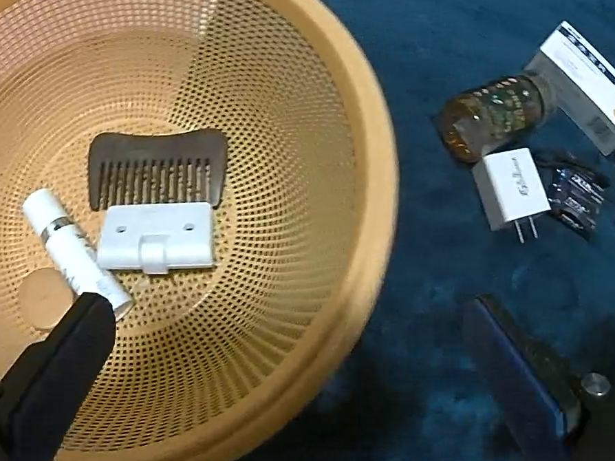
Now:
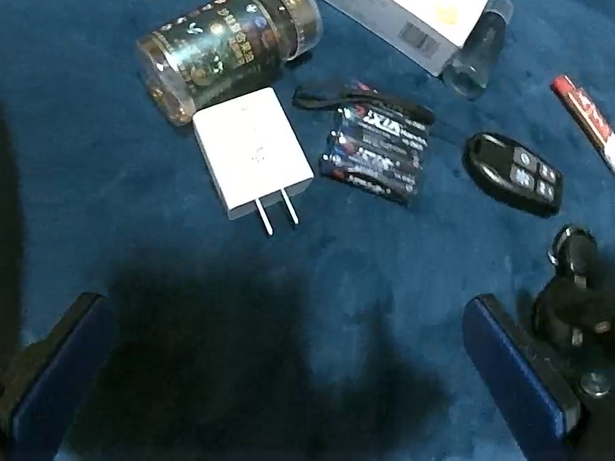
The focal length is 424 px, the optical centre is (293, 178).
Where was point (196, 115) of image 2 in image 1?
[486, 157]
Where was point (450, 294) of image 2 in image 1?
[608, 302]
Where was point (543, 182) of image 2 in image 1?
out of view
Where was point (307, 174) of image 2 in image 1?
[545, 208]
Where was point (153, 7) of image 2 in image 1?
[440, 69]
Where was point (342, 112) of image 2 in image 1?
[559, 171]
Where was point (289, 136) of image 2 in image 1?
[538, 182]
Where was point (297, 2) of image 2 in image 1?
[545, 92]
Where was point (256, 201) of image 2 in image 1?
[515, 221]
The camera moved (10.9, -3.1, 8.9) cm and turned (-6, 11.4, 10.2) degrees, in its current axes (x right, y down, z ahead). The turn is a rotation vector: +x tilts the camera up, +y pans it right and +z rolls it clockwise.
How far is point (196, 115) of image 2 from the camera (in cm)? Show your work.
In image 1: (486, 157)
Lens distortion: too large to triangulate
Depth: about 18.0 cm
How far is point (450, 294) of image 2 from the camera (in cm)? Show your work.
In image 1: (608, 302)
Lens distortion: too large to triangulate
Depth: about 19.3 cm
